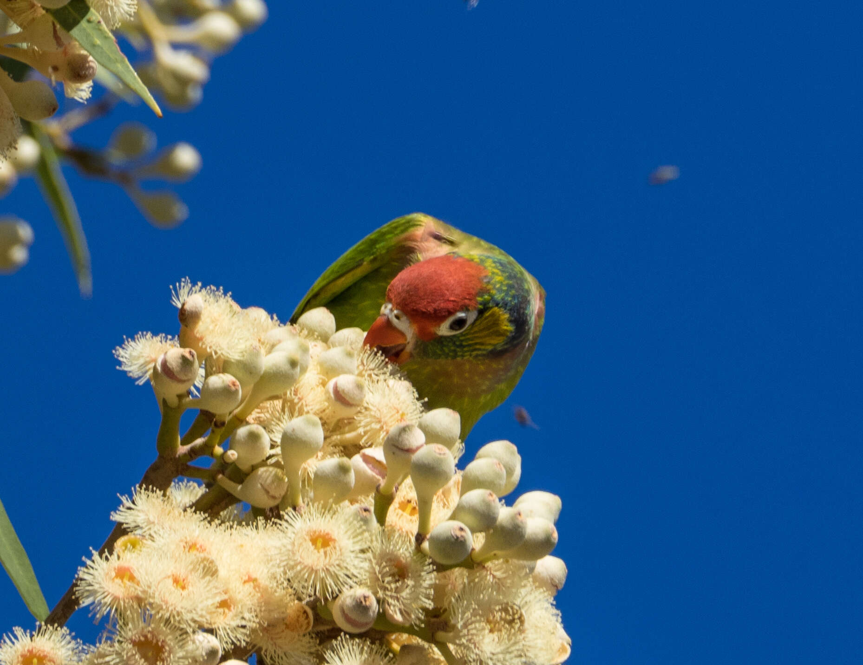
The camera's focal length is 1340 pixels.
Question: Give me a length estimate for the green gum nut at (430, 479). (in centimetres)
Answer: It's about 2.1 cm long.

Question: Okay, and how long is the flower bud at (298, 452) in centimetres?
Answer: Estimated 2.2 cm.

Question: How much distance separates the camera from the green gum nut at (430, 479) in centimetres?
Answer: The depth is 30.5 cm.

